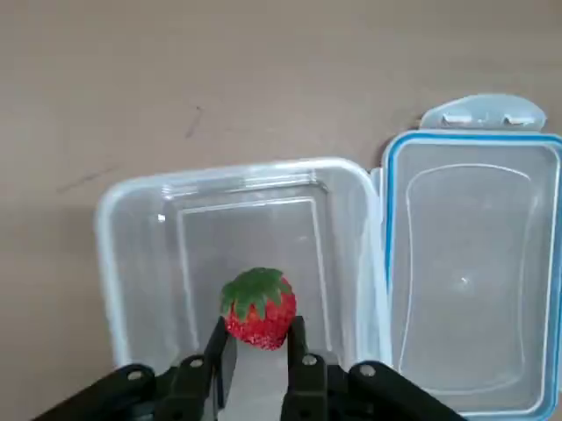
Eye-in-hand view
Prompt: Point to a strawberry, then give the depth in mm. If something is missing from the image, reply 'n/a'.
Response: (261, 308), 134 mm

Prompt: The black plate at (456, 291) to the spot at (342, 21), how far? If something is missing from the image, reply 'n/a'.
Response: n/a

